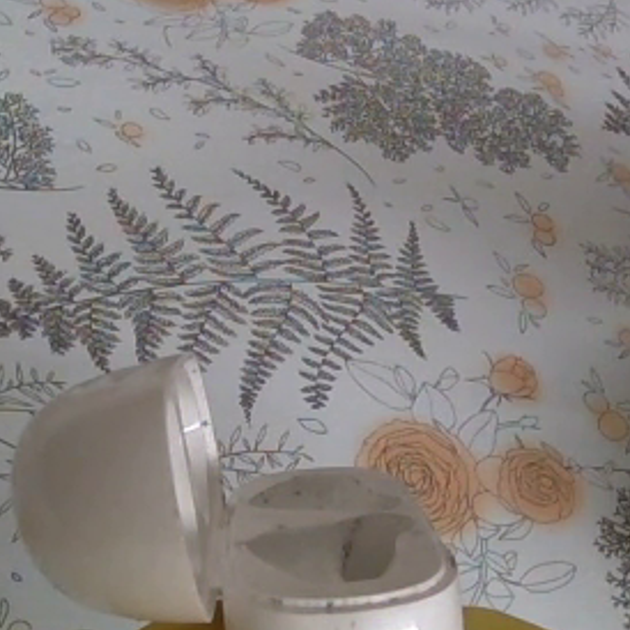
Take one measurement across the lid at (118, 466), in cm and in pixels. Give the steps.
Physical size ~ 2.0 cm
Opposite edges: (118, 371), (118, 615)
Apparent size = 615 - 371 = 244 px
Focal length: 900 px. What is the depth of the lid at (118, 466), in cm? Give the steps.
Depth = focal length * physical size / apparent size = 900 * 2.0 / 244 = 7.4 cm
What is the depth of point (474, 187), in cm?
36.2
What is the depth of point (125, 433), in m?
0.07
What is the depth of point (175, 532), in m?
0.07
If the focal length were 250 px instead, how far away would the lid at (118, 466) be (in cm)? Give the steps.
Depth = focal length * physical size / apparent size = 250 * 2.0 / 244 = 2.0 cm
